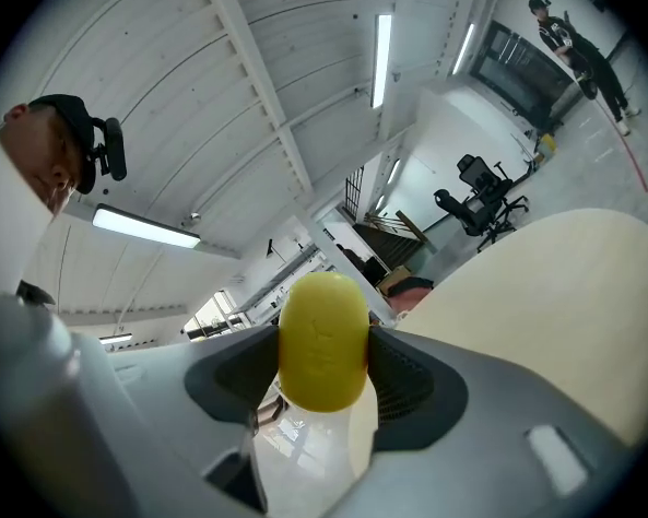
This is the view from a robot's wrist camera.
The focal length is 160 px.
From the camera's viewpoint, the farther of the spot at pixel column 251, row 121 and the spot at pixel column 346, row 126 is the spot at pixel column 346, row 126.
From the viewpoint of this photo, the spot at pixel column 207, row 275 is 3.01 meters away.
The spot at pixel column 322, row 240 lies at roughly 2.85 meters from the camera.
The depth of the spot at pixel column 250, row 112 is 1.24 meters.
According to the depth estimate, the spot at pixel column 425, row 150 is 3.42 meters from the camera.
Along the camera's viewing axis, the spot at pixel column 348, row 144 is 2.73 meters out.
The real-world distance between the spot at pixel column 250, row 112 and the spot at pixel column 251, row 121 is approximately 0.11 meters.
